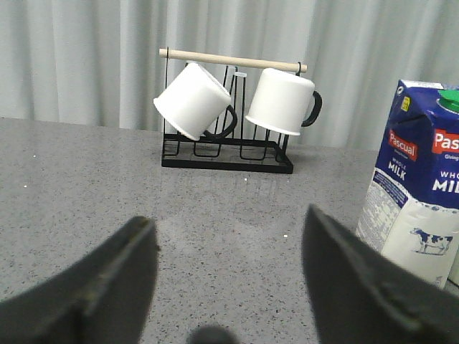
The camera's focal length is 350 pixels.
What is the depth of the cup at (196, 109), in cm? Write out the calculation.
Actual size ≈ 9.6 cm
Endpoints: (177, 129), (222, 85)
Size in pixels = √((222 - 177)² + (129 - 85)²) = 63 px
Depth = focal length × actual size / size in pixels = 350 × 9.6 / 63 = 53.3 cm
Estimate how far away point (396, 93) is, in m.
0.346
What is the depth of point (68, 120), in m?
0.729
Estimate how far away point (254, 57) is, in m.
0.722
